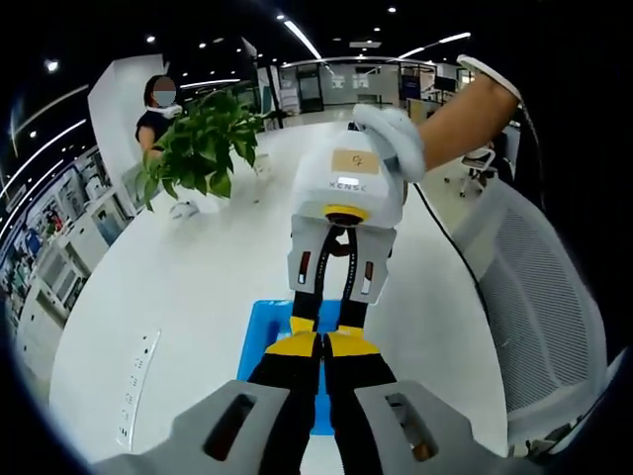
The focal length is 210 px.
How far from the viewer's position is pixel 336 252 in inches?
7.86

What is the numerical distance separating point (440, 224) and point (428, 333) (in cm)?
26.3

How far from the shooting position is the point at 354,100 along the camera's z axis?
16.054 feet

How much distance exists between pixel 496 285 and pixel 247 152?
67.2 cm

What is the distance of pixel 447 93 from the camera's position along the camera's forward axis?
3182mm

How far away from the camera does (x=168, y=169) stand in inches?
16.18

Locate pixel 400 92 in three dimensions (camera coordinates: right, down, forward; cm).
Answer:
(207.1, -378.2, 414.8)

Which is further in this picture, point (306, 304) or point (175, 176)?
point (175, 176)

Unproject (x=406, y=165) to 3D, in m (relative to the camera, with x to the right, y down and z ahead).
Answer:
(0.050, -0.042, 0.109)

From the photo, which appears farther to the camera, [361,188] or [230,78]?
[230,78]

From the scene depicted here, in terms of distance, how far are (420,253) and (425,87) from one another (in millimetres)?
5657

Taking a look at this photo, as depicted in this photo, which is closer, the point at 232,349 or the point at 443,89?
the point at 232,349

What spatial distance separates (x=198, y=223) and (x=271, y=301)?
0.432 meters

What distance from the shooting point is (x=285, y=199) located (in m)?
0.572

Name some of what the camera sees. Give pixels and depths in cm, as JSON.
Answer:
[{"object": "container", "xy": [259, 337], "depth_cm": 25.1}]

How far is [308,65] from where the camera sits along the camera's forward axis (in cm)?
437.7

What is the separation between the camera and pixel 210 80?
3710mm

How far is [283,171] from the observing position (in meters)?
0.737
